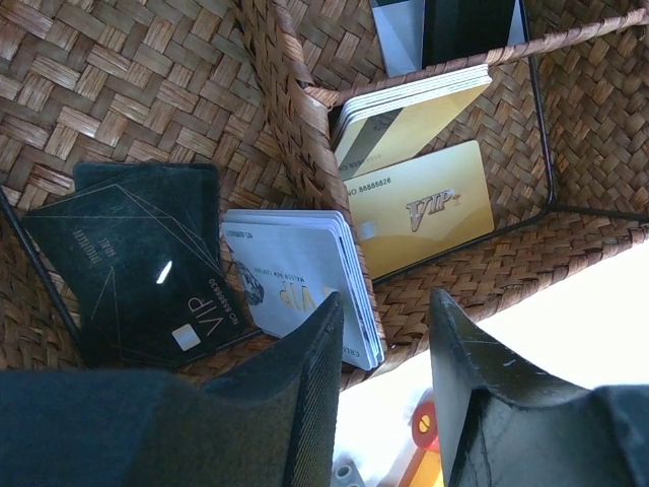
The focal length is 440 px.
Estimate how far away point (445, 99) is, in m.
0.154
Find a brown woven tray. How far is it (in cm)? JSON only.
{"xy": [141, 80], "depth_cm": 18.3}
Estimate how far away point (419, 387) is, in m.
0.267
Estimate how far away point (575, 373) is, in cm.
32.1
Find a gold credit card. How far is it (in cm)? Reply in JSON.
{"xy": [419, 202], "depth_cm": 24.2}
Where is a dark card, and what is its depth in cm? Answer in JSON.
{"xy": [130, 258], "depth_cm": 19.3}
